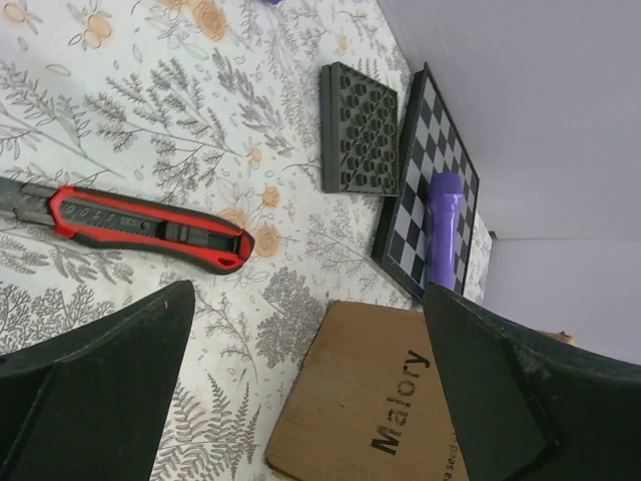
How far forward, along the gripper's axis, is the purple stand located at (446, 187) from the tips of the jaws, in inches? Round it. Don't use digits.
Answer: Thirteen inches
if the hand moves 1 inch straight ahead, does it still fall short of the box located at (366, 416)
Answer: Nope
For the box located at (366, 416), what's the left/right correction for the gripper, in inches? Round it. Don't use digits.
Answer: Two inches to the right
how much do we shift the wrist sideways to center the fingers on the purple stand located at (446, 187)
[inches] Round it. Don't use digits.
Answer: Seven inches to the right
